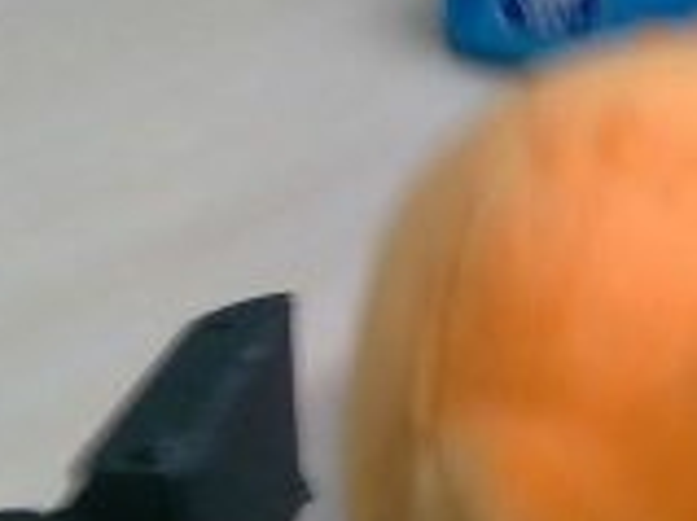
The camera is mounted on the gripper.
The camera sees the spot at column 374, row 19 at a depth of 36.7 centimeters.
Along the camera's viewing axis, the spot at column 466, row 273 is 10.5 centimeters out.
Comparing how far the spot at column 282, row 269 and the spot at column 558, row 177 are from the camera, the nearer is the spot at column 558, row 177.
Between the spot at column 124, row 470 and the spot at column 348, row 260, the nearer to the camera turns out to be the spot at column 124, row 470.
The distance between the camera and the spot at column 195, row 216 comes out to 26.6 centimeters.
